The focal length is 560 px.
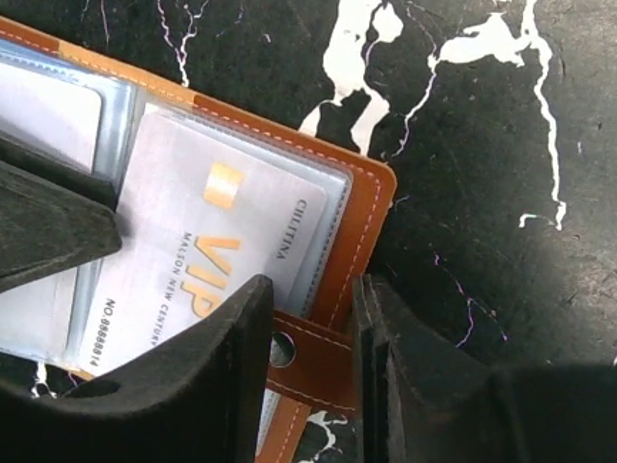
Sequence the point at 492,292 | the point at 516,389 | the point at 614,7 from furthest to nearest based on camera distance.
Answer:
the point at 492,292 > the point at 614,7 > the point at 516,389

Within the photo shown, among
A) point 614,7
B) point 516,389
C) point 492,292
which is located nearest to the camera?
point 516,389

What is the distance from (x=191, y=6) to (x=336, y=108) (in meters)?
0.047

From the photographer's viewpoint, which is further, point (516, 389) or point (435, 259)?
point (435, 259)

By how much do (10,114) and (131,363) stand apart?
0.341 ft

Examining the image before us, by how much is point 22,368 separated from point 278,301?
108 millimetres

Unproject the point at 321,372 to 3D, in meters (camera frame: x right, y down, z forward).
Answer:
(0.004, 0.039, 0.158)

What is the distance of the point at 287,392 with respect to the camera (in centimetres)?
16.2

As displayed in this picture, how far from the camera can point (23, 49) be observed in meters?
0.159

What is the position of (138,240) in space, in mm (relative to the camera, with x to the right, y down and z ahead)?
(-47, 2, 160)

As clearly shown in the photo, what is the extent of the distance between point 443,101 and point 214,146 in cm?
6.0

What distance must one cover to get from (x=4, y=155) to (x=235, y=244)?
0.206 feet

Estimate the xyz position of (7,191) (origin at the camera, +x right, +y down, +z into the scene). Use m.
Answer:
(-0.071, -0.009, 0.135)

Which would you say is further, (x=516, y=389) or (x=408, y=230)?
(x=408, y=230)

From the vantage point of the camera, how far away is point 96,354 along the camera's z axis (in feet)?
0.576

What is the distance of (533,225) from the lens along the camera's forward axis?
134 mm

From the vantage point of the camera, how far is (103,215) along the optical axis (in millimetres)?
151

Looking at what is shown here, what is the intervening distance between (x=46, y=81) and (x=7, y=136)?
18 millimetres

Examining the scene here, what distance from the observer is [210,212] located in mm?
152

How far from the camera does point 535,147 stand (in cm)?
12.9

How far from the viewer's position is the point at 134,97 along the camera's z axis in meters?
0.153

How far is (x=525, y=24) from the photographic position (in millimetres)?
123

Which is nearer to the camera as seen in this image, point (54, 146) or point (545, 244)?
point (545, 244)
